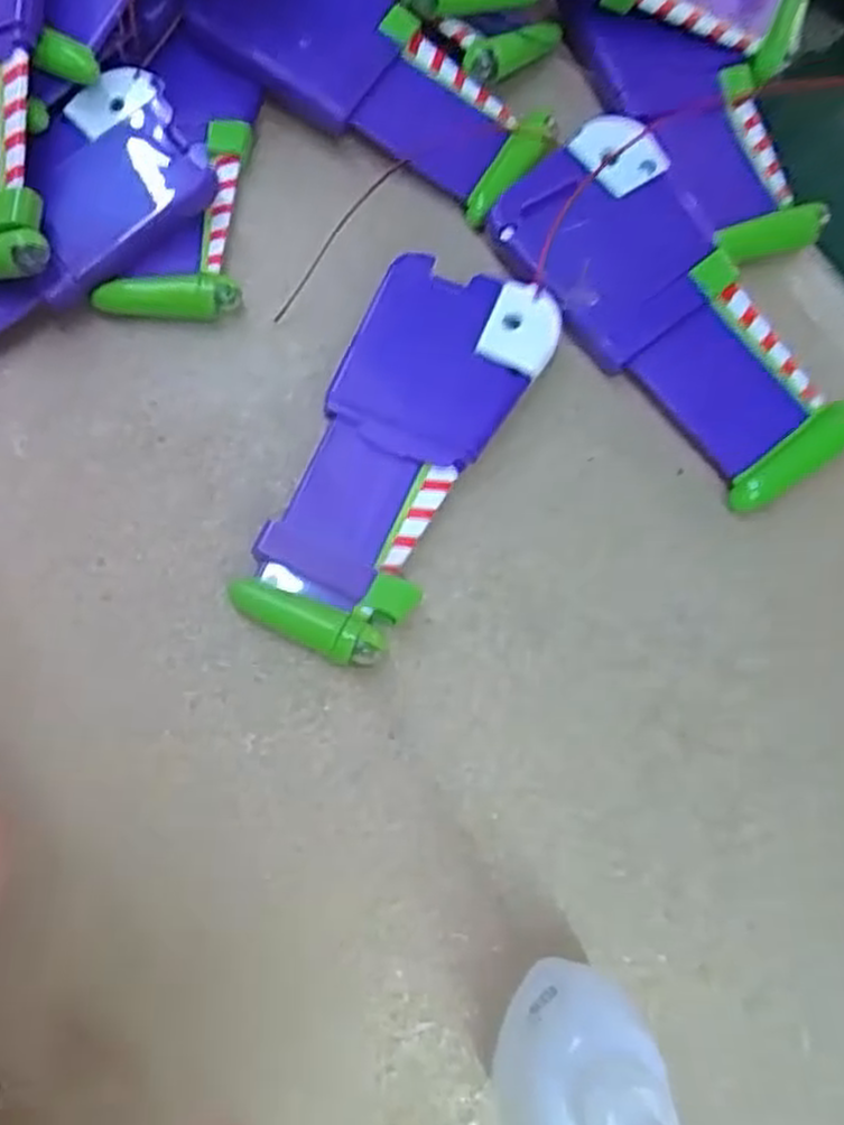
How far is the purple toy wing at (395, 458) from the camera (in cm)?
24.2
